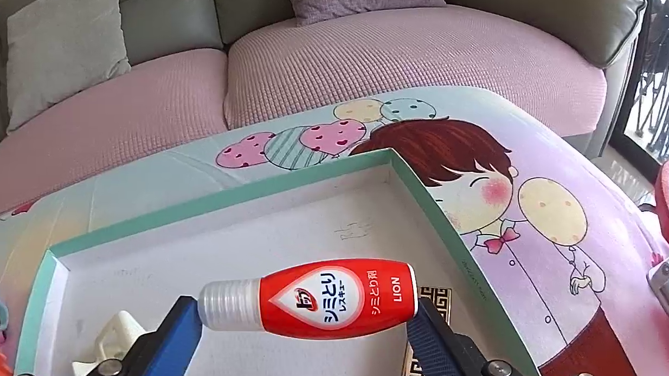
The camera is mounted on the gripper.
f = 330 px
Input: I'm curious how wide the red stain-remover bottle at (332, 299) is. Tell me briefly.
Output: Around 0.025 metres across.
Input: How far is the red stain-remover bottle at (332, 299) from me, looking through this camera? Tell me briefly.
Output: The red stain-remover bottle at (332, 299) sits about 0.104 metres away.
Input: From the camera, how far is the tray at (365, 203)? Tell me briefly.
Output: It's 0.236 metres away.
